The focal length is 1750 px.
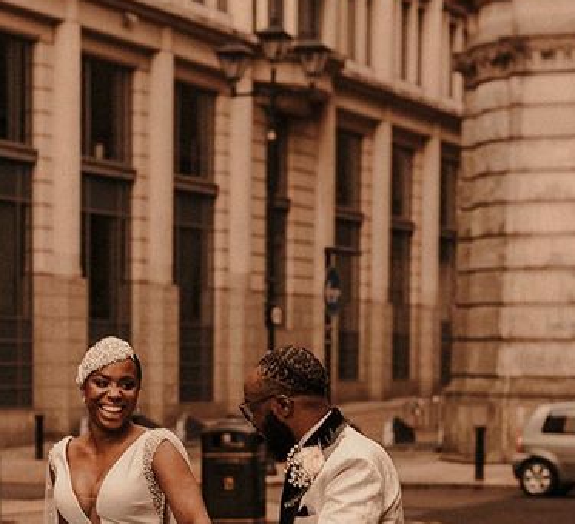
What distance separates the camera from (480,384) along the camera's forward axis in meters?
33.0

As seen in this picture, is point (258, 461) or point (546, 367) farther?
point (546, 367)

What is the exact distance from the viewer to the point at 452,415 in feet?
110

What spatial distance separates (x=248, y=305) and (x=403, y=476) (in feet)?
51.0

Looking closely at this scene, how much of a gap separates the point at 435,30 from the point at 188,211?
1914 cm

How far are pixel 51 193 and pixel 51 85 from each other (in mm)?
2184

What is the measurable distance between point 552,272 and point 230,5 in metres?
14.3

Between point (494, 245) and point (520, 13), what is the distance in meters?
4.33

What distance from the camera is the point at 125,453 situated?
582 cm

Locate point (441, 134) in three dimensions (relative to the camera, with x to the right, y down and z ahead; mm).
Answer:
(5123, -4232, 59165)

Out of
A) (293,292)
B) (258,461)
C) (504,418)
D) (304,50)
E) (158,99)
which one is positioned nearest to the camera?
(258,461)

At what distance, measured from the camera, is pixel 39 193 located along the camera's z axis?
1393 inches

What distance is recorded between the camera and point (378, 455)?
531cm

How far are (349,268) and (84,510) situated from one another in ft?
153

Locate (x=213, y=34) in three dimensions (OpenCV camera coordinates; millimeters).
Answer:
(-1772, -5427, 42079)

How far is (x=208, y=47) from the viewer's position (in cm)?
4215

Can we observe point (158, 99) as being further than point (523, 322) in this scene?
Yes

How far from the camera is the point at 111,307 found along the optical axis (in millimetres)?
38878

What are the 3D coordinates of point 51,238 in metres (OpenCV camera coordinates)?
(-4.80, -0.49, 35.58)

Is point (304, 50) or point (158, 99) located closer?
point (304, 50)

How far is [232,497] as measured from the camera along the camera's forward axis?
19.2m

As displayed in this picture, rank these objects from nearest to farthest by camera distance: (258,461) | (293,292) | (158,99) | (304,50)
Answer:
(258,461)
(304,50)
(158,99)
(293,292)

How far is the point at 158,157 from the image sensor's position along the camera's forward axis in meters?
39.8
